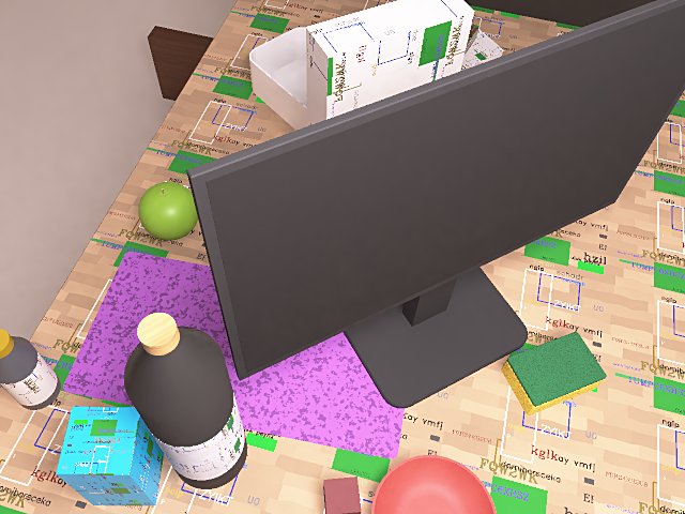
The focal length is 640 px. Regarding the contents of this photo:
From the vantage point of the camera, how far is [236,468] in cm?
73.0

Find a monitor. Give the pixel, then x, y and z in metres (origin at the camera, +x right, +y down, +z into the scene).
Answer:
(431, 202), at (0.083, -0.050, 0.601)

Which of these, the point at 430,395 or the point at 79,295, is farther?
the point at 79,295

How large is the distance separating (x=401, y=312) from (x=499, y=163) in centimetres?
31.2

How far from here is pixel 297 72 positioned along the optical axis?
113.5cm

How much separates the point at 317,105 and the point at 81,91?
71.14 inches

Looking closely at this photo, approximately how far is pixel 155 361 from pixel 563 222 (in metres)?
0.53

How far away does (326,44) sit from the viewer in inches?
29.77

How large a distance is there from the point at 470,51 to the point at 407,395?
2.151 ft

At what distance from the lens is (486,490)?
72.2 cm

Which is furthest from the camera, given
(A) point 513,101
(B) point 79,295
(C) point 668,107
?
(B) point 79,295

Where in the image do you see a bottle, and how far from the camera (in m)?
[186, 401], 0.541 m

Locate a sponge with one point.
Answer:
(552, 373)

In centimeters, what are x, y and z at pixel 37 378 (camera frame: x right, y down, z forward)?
(-35.0, 13.9, 74.0)

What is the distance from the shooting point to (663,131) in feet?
3.58

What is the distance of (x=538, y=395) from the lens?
0.78m

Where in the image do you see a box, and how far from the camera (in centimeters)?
(110,457), 62.8 centimeters

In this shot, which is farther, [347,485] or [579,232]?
[579,232]

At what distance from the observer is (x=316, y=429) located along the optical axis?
30.77 inches

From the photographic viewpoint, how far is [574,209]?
793 mm

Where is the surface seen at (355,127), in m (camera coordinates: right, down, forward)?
(0.010, -0.092, 0.461)
